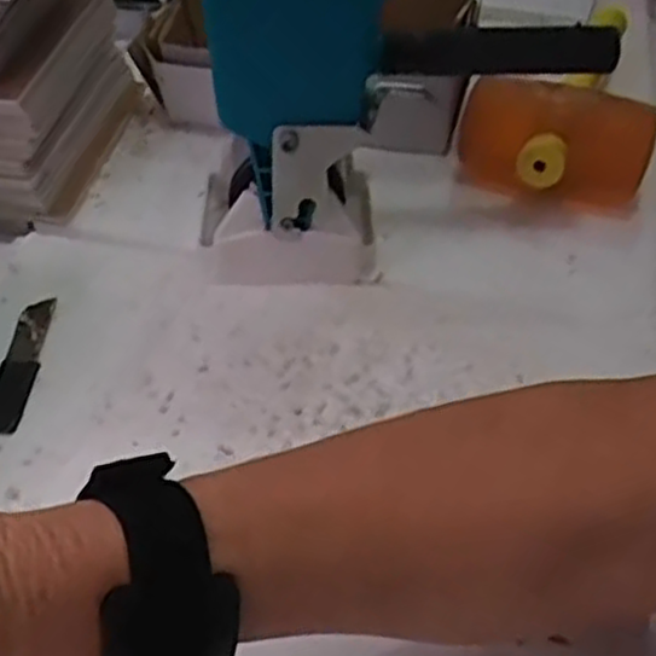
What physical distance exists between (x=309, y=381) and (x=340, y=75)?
160 mm

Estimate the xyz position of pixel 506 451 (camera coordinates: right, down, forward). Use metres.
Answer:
(0.052, 0.036, 0.271)

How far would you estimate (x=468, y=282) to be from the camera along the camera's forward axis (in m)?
0.561

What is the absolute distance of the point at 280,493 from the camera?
0.853 feet

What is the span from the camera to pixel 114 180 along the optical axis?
2.092 ft

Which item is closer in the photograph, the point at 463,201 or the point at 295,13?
the point at 295,13

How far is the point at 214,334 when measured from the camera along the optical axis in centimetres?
52.2

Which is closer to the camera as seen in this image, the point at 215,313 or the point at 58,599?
the point at 58,599

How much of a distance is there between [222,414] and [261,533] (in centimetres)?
21.6

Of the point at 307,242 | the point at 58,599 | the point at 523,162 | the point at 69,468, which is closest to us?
the point at 58,599

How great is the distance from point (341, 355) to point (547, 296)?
136 mm

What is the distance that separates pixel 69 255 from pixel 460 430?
0.363m

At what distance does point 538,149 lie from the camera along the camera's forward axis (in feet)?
1.935

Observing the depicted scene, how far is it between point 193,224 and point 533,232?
0.731ft

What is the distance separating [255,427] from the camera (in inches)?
17.77

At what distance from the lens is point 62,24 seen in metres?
0.720

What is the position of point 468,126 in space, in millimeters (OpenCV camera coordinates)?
(98, -142, 652)

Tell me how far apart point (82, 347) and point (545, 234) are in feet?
1.010

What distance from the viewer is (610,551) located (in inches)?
11.37

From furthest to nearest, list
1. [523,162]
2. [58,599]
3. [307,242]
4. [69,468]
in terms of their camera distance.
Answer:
1. [523,162]
2. [307,242]
3. [69,468]
4. [58,599]

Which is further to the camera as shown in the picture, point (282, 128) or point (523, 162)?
point (523, 162)

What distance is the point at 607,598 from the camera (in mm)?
308

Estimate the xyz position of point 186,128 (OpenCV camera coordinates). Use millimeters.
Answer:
(-109, -154, 702)
